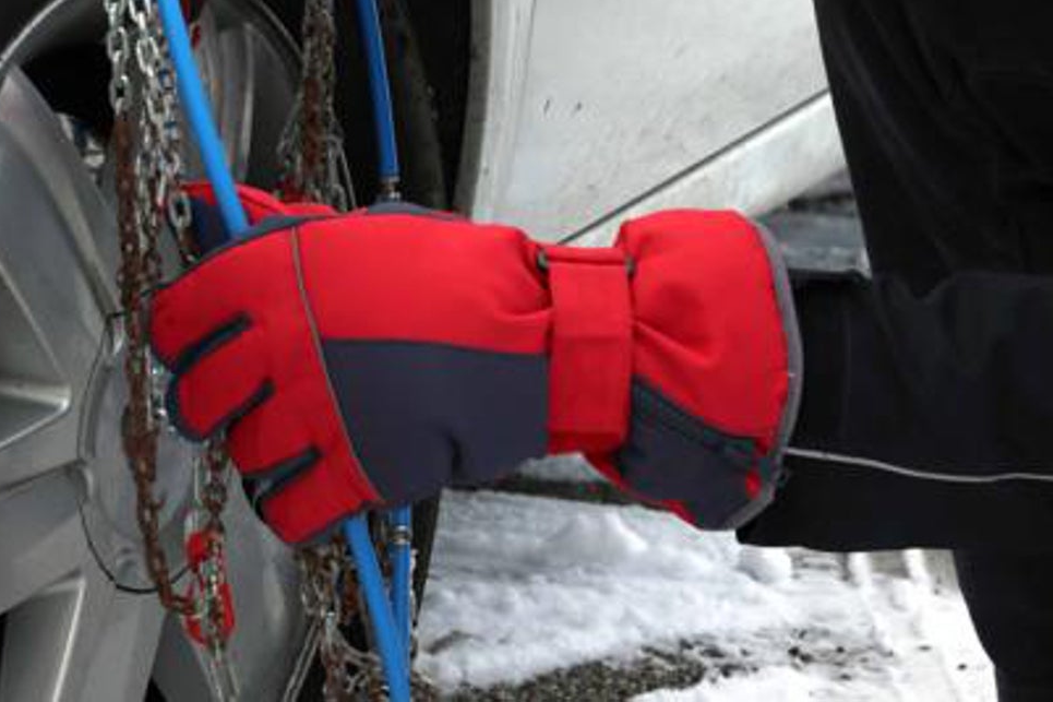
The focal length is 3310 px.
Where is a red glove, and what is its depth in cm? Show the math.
Location: (482, 361)
Endpoints: (157, 351), (797, 367)
Size in the image = √((797 - 157)² + (367 - 351)²) = 640 px
Real size ≈ 25.0 cm
Depth = focal length · real size / size in the image = 3310 · 25.0 / 640 = 129.3 cm
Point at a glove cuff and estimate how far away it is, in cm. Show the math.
Location: (588, 348)
Endpoints: (586, 249), (588, 448)
Size in the image = √((588 - 586)² + (448 - 249)²) = 199 px
Real size ≈ 7.8 cm
Depth = focal length · real size / size in the image = 3310 · 7.8 / 199 = 129.7 cm
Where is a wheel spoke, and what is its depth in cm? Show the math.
Location: (27, 246)
Endpoints: (10, 71), (49, 393)
Size in the image = √((49 - 10)² + (393 - 71)²) = 324 px
Real size ≈ 13.7 cm
Depth = focal length · real size / size in the image = 3310 · 13.7 / 324 = 140.0 cm
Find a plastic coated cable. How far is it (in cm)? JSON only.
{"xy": [387, 189], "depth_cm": 156.4}
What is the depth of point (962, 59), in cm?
155.5
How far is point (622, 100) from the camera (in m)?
1.800
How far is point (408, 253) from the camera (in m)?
1.288
